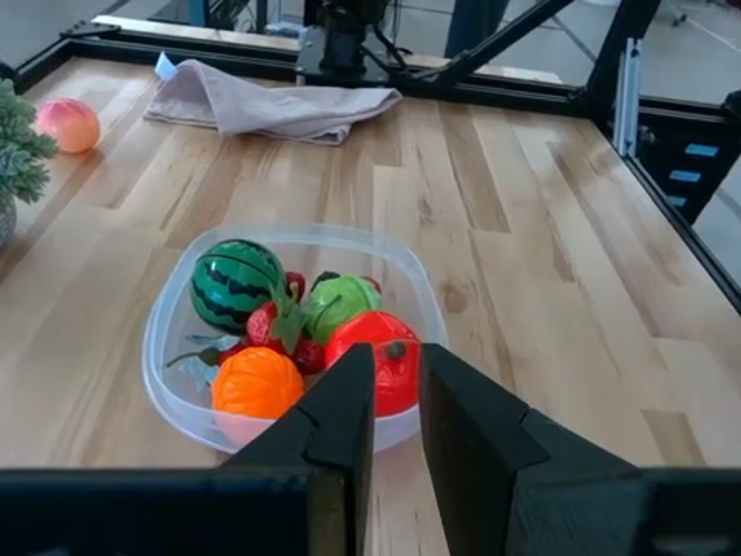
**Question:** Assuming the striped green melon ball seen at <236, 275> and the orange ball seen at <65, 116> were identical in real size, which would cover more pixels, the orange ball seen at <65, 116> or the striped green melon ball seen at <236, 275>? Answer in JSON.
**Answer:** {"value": "the striped green melon ball"}

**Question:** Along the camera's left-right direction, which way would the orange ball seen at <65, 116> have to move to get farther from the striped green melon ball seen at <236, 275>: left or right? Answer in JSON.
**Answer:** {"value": "left"}

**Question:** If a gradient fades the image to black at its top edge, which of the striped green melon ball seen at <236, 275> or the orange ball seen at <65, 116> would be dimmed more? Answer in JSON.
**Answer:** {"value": "the orange ball"}

